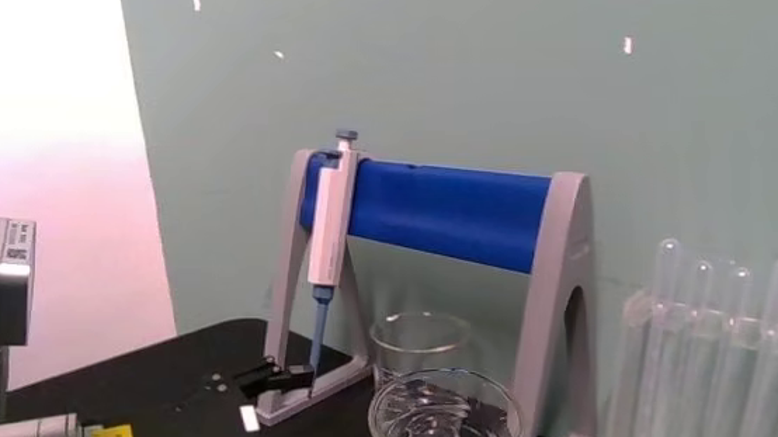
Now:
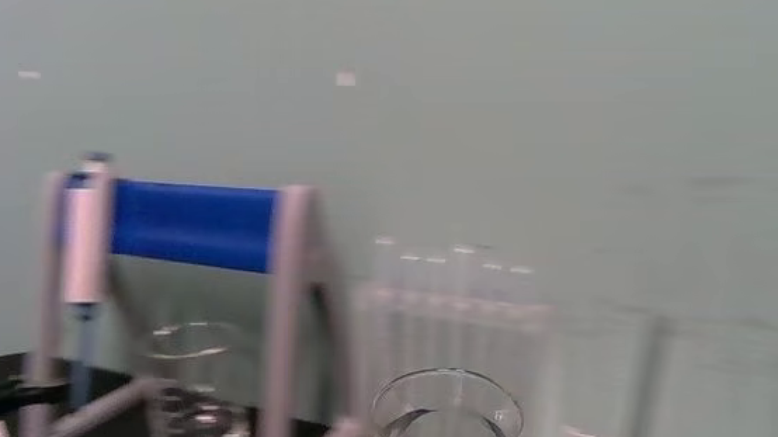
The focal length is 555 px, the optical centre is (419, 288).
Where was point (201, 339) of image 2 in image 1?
[424, 331]
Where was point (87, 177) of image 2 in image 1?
[339, 156]
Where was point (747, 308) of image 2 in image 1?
out of view
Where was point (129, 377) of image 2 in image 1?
[351, 357]
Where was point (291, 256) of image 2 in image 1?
[557, 255]
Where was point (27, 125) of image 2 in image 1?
[277, 105]
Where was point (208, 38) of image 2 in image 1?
[466, 6]
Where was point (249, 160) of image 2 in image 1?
[497, 141]
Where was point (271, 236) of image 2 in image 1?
[533, 230]
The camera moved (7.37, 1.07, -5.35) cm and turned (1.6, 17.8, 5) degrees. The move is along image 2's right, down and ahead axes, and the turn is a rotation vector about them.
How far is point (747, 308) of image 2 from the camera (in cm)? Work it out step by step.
Match in image 1: out of view, so can't triangulate
Depth by eye ≈ 41.4 cm
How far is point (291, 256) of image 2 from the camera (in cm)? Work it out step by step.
Match in image 1: (557, 255)
Lens distortion: small
Without the rotation = (557, 255) rotated by (-1.6, -17.8, -5) degrees = (379, 267)
Shift in x = 379 - 291 = 88 px
Pixels from centre = 379 - 419 = -40 px
Depth = (focal length * move right - pixels from centre * move ahead) / shift = (555 * 7.37 - (-40) * (-5.35)) / 88 = (4090.35 - 214) / 88 = 3876.35 / 88 = 44.0 cm
